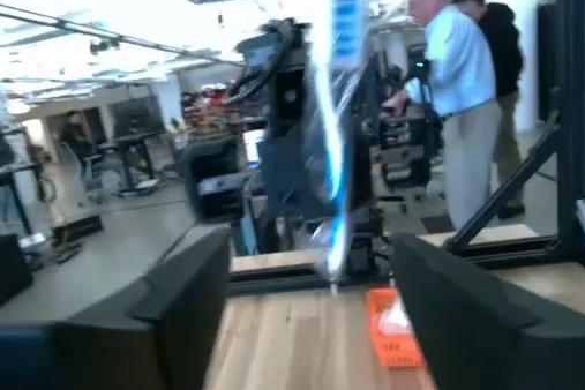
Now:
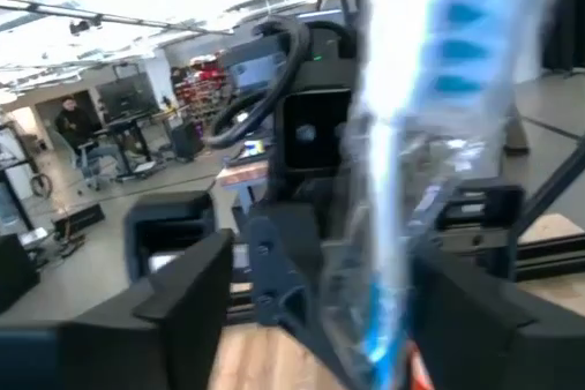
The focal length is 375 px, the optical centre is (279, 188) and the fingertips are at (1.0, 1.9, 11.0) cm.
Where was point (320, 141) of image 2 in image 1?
[297, 100]
